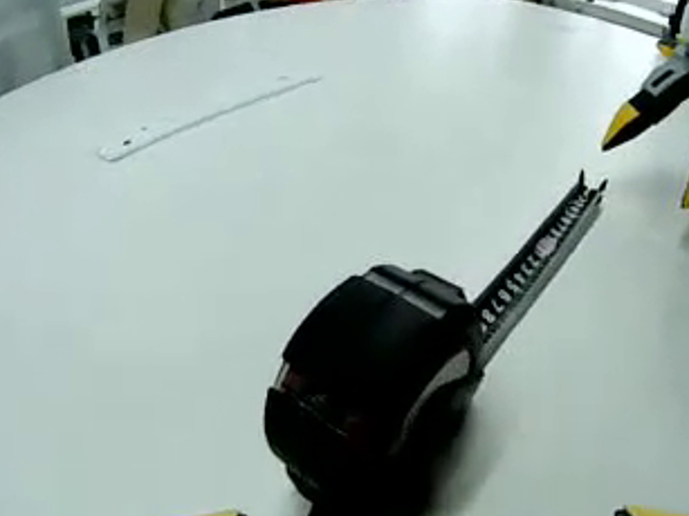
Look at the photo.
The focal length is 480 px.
- How much further away from here is point x=371, y=122 than point x=492, y=494? Answer in inches.
- 11.5 inches
- quick check: the case near x=366, y=389 or point x=259, y=32 closer to cam?
- the case near x=366, y=389
- Could you estimate how far point x=153, y=196 is from the camera? Answer in inches.
- 14.8 inches
- I wonder if point x=667, y=337 is further away from the camera than point x=582, y=261. (Y/N)
- N
- Along the viewing direction, how far away is point x=387, y=247? Answer in inches.
- 11.9 inches
